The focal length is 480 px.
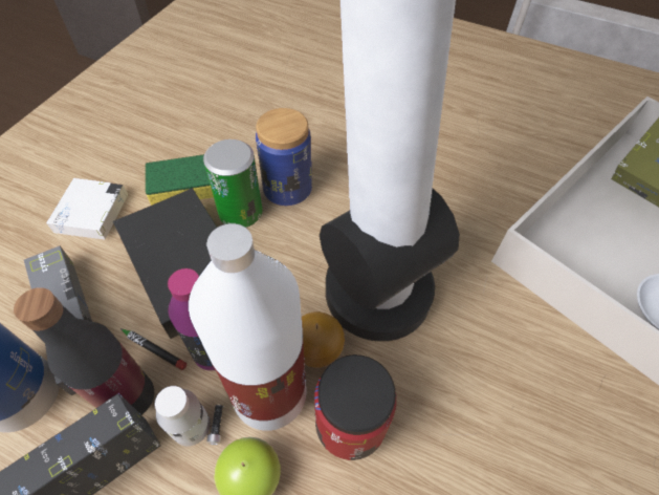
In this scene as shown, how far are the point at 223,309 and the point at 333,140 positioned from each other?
0.539 m

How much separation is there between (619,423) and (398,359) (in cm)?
26.4

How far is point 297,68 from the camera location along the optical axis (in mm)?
941

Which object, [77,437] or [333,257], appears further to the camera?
[333,257]

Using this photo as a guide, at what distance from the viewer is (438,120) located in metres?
0.413

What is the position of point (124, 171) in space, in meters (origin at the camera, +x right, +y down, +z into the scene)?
(-0.331, -0.122, 0.779)

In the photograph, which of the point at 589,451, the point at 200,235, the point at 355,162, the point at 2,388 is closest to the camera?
the point at 355,162

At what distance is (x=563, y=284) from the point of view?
61.3 cm

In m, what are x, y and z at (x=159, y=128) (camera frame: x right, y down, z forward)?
(-0.294, -0.206, 0.838)

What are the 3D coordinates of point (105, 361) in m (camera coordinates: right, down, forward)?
(-0.209, 0.106, 0.452)

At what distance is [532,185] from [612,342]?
0.279 m

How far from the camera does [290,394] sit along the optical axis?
48.8cm

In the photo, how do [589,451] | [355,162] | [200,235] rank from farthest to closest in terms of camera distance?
[200,235] → [589,451] → [355,162]

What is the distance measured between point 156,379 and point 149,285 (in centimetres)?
11.5

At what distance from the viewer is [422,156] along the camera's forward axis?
42.3 centimetres

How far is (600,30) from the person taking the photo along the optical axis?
1987mm

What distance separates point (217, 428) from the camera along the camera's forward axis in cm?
54.4

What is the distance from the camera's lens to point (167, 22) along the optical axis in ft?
3.360

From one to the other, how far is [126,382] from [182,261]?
17.9cm

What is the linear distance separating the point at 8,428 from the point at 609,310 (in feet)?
2.314

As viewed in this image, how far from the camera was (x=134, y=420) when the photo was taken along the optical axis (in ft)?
1.555

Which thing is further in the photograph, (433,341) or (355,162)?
(433,341)

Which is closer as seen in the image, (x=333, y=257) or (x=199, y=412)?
(x=199, y=412)
